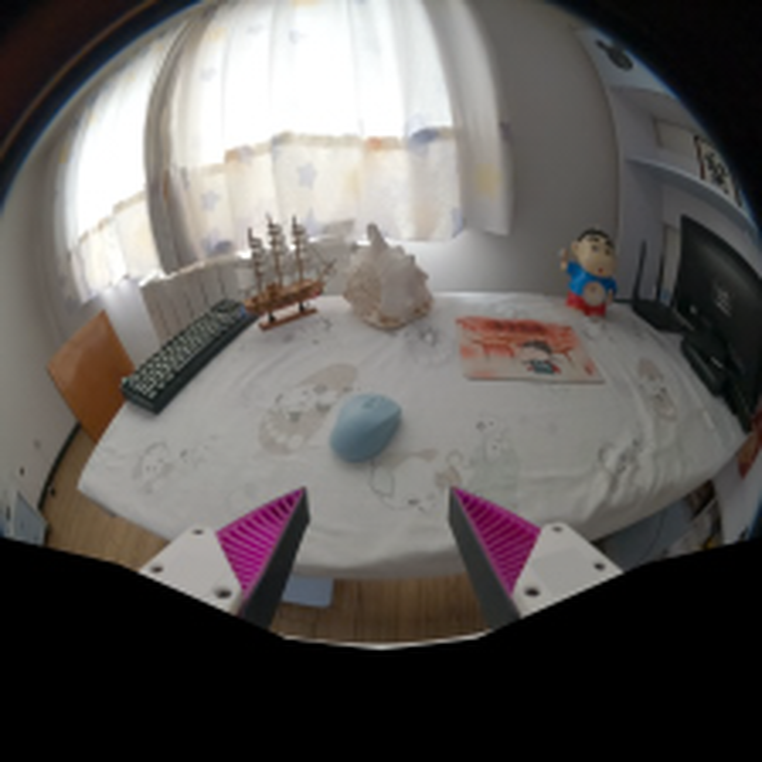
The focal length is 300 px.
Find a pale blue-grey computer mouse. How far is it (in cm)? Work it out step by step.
Position in the image: (365, 423)
Opposite edges: (348, 460), (379, 396)
Size in pixels = √((379 − 348)² + (460 − 396)²) = 71 px
Physical size ≈ 8.5 cm
Distance = focal length × physical size ÷ size in pixels = 300 × 8.5 ÷ 71 = 35.9 cm
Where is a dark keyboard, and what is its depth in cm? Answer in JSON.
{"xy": [154, 386], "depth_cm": 38.6}
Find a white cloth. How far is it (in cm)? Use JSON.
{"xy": [256, 423], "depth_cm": 37.6}
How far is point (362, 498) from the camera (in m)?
0.289
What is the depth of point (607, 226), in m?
0.677
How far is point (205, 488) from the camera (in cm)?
29.1
